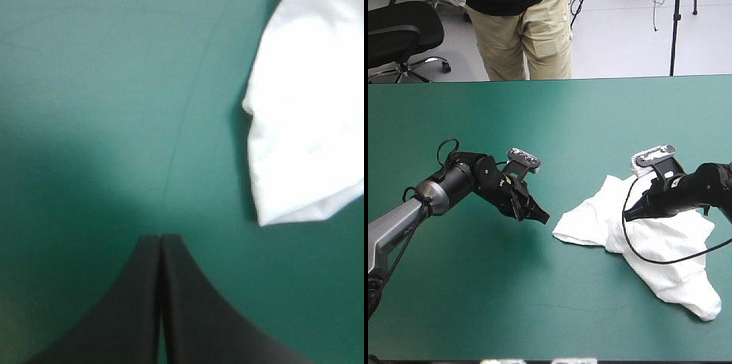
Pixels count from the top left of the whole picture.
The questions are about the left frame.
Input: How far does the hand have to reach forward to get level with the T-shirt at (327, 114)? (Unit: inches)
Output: 2.8 inches
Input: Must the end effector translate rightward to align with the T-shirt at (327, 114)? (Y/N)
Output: Y
